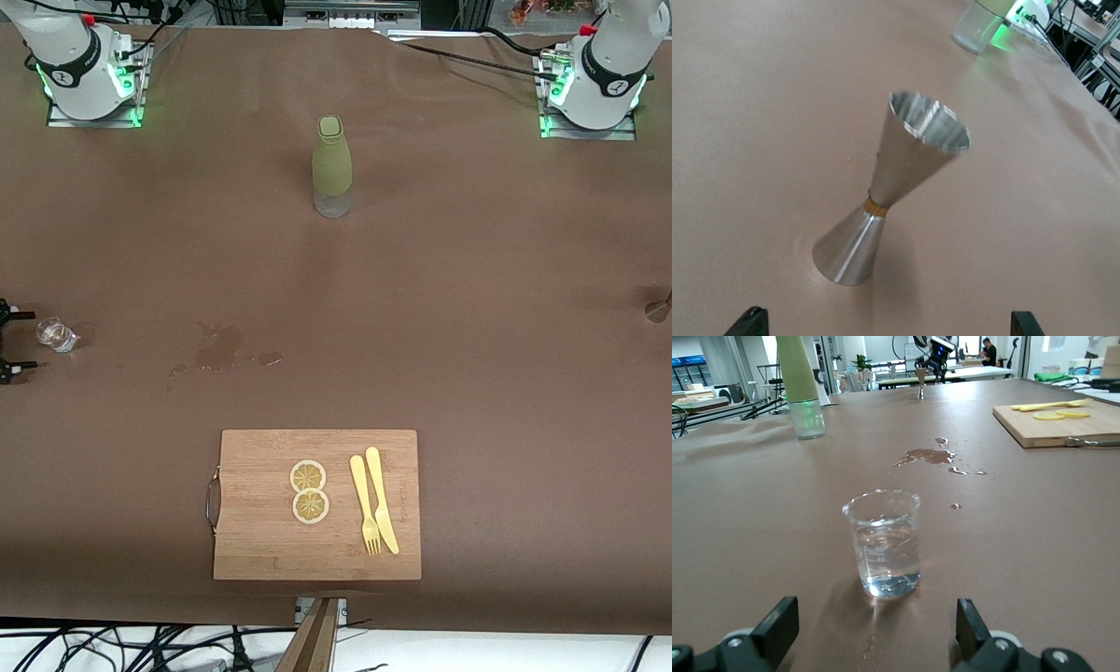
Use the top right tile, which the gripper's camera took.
Report the distance the steel jigger at pixel (890, 187) lies ahead of the fingertips along the gripper's heading. [cm] Return JSON.
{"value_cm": 6.3}
Estimate the vertical offset, in the gripper's frame, from the end-effector axis to the steel jigger at pixel (890, 187). [cm] Return JSON. Count down as positive.
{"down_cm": -4.4}
If I wanted my jaws lined up with the steel jigger at pixel (890, 187), how far would I slide sideways in cm? Return JSON. Positive means right.
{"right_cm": -0.5}
